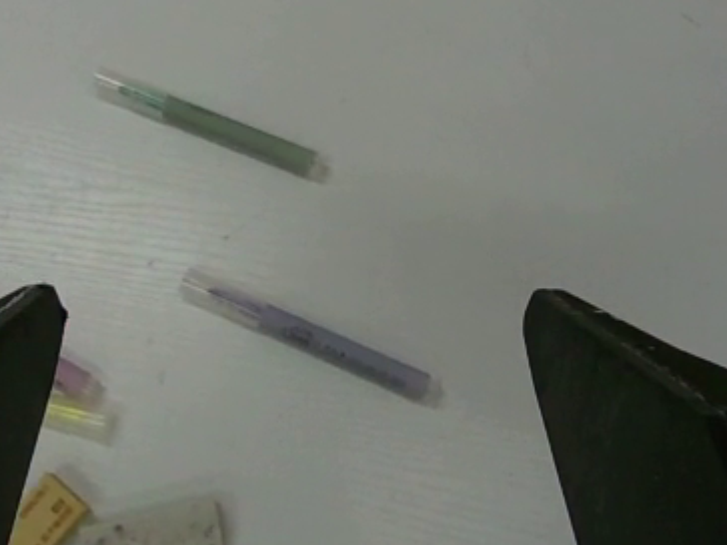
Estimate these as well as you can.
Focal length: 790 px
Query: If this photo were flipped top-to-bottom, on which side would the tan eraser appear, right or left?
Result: left
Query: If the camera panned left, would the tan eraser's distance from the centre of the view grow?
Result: no
